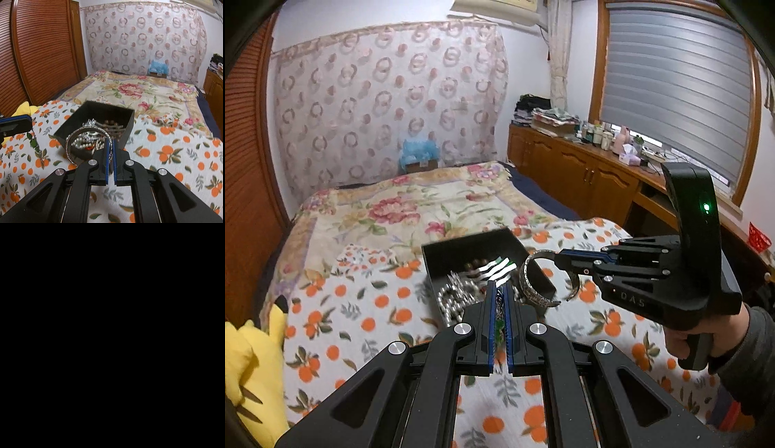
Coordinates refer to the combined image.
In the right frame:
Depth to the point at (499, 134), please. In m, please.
Around 2.109 m.
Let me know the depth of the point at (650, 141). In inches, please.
Around 50.5 in.
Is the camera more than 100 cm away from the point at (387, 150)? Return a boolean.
True
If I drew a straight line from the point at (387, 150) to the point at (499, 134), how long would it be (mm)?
Around 1170 mm.
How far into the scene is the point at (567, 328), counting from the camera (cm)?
Around 24.5 cm.
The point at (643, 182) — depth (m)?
Around 1.067 m.
